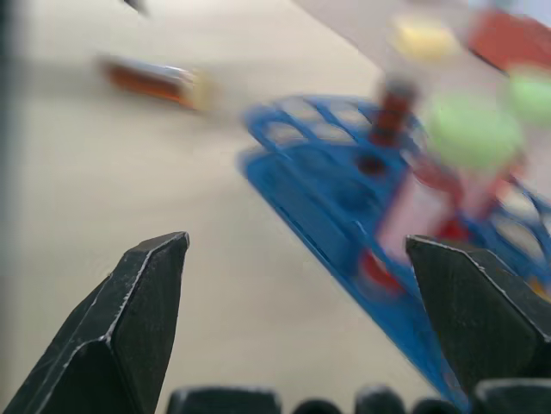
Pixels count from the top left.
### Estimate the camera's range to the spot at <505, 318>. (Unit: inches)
about 2.5 inches

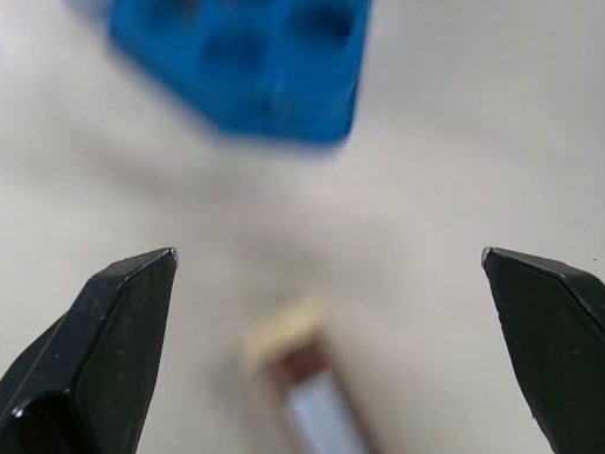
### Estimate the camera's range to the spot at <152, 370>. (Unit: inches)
about 3.4 inches

